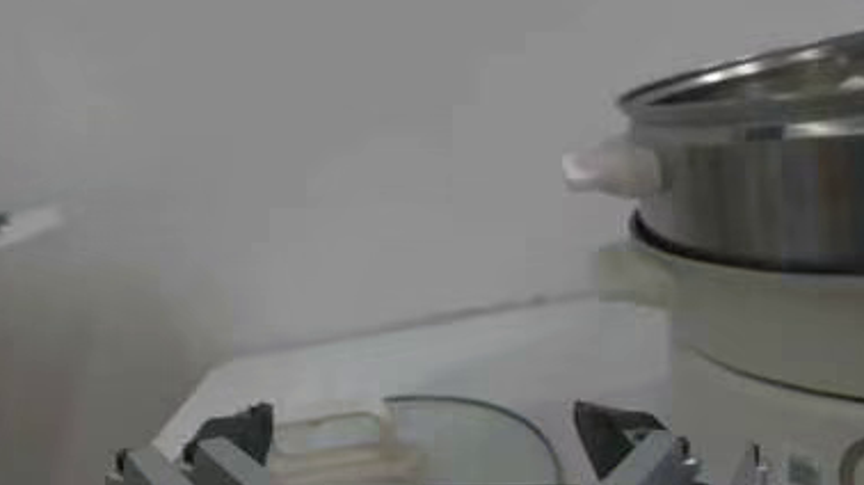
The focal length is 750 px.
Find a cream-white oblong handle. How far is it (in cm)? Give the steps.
Location: (616, 170)
Opposite edges: (563, 167), (659, 167)
Size in the image = 659 - 563 = 96 px
Actual size ≈ 5.0 cm
Distance from the camera = focal length · actual size / size in the image = 750 · 5.0 / 96 = 39.1 cm
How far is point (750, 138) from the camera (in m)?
0.310
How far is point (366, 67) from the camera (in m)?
0.755
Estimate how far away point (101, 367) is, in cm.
86.3
